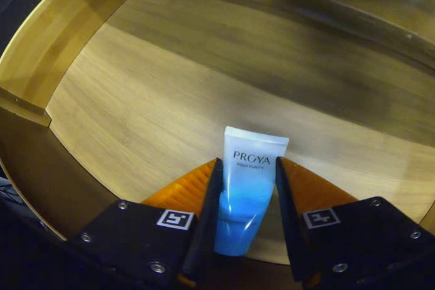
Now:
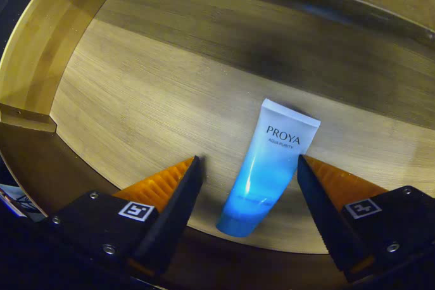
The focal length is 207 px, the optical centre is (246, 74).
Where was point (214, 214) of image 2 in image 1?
hidden
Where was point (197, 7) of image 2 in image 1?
[207, 23]
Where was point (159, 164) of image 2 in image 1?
[154, 167]
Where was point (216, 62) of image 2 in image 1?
[220, 73]
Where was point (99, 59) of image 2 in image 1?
[105, 61]
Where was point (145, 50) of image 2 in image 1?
[153, 58]
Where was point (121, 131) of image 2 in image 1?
[119, 132]
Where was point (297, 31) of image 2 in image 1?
[297, 50]
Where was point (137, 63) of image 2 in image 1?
[143, 69]
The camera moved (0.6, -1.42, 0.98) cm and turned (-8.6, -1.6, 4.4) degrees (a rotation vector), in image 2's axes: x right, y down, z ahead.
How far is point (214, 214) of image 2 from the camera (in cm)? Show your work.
Match in image 1: hidden, so can't triangulate
Depth by eye ≈ 12.7 cm
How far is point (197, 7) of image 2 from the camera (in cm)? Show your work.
Match in image 1: (207, 23)
Lens distortion: too large to triangulate
Depth by eye ≈ 18.2 cm
